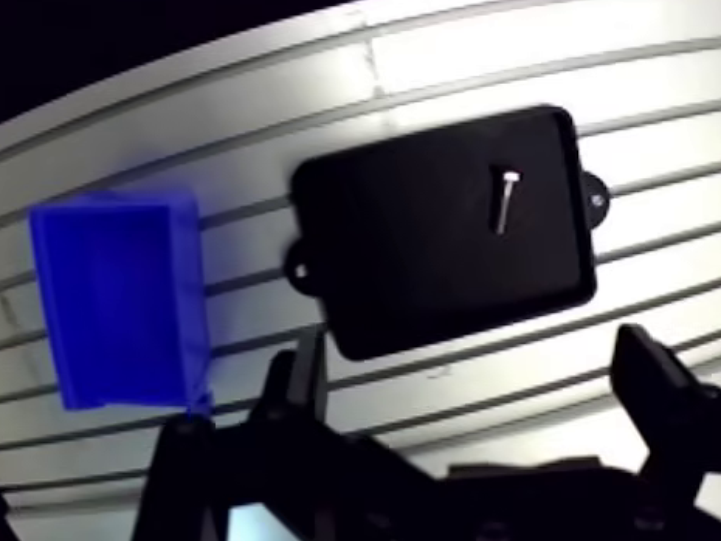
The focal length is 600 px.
Q1. Work out how far the slotted table at 675,72 is from the camera's viewpoint. (in centimetres) Return JSON.
A1. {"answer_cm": 38.8}

Q2. Give me the range from the camera to the black tray at 396,272. (in centimetres) Return JSON.
A2. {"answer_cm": 42.8}

Q3. What is the depth value of the spot at 672,265 (centimetres)? Return JSON.
A3. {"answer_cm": 43.6}

Q4. depth from camera for the spot at 650,169
(in centimetres) Return JSON.
A4. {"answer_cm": 41.1}

Q5. Estimate the true distance between the slotted table at 675,72 and the spot at 662,527. (in centimetres) Return JSON.
A5. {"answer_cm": 41.3}

Q6. What is the depth value of the spot at 220,104 (centimetres)? Return JSON.
A6. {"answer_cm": 39.6}

Q7. Length of the straight line joining the spot at 220,104 and the black tray at 396,272 (centimetres)? Return JSON.
A7. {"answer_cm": 17.2}

Q8. Is the spot at 662,527 or the spot at 473,134 the nearer one? Return JSON.
A8. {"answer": "spot at 662,527"}

